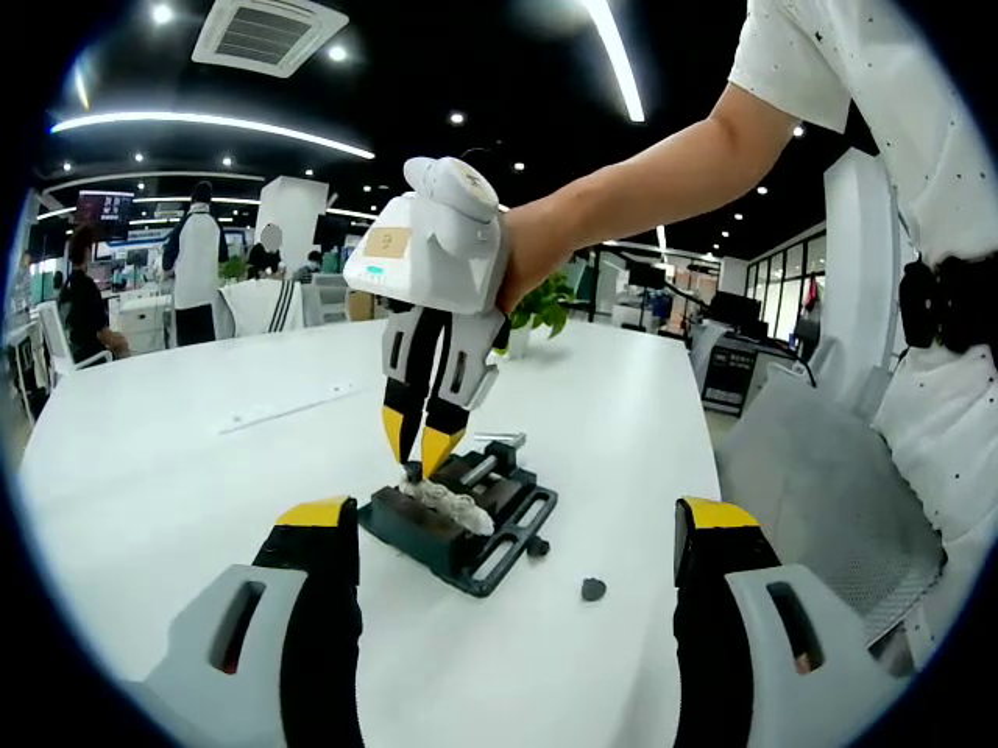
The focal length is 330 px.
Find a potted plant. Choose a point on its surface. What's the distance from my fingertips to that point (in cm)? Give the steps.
Where the fingertips would meet: pixel (521, 518), depth ≈ 11.6 cm
Potted plant: pixel (541, 307), depth ≈ 81.5 cm
Forward = object depth − fingertip depth = 81.5 − 11.6 = 69.9 cm
Right of the fingertips ≈ 7.1 cm
Down from the fingertips ≈ -19.9 cm
Total distance = √(forward² + right² + down²) = √(69.9² + 7.1² + (-19.9)²) = 73.0 cm
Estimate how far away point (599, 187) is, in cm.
19.8
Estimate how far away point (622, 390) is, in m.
0.70
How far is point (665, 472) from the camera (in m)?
0.38
